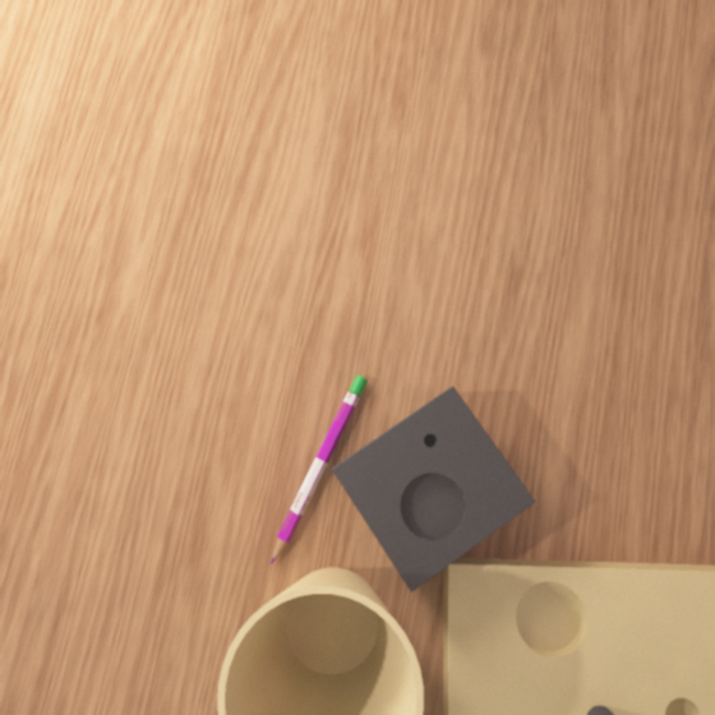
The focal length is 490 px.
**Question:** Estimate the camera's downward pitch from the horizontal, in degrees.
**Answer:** 80

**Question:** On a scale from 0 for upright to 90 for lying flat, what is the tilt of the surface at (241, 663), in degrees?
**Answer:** 8

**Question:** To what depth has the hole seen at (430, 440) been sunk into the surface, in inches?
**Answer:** 0.3

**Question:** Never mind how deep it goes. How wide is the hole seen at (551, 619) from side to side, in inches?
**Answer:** 1.6

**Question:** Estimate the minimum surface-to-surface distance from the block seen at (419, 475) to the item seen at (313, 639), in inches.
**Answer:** 0.6

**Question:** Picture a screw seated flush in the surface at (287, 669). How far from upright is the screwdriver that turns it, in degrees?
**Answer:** 81

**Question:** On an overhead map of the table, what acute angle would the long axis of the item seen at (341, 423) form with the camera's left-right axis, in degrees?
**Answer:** 64

